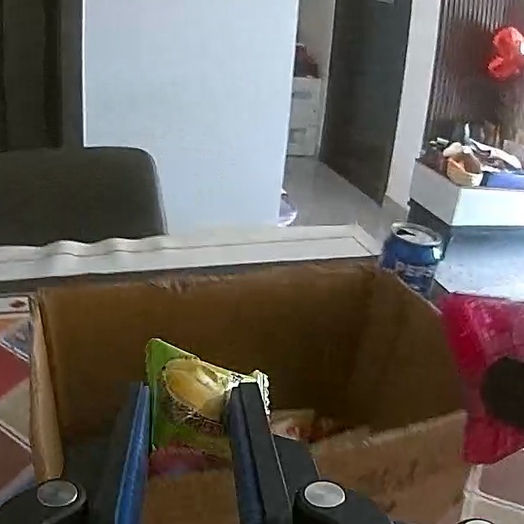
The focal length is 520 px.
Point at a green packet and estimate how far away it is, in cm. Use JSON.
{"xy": [187, 387], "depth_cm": 12.8}
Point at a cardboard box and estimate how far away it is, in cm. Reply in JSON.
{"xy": [341, 338], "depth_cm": 35.8}
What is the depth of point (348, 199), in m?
2.972
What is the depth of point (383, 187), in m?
2.897
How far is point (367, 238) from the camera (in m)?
0.744
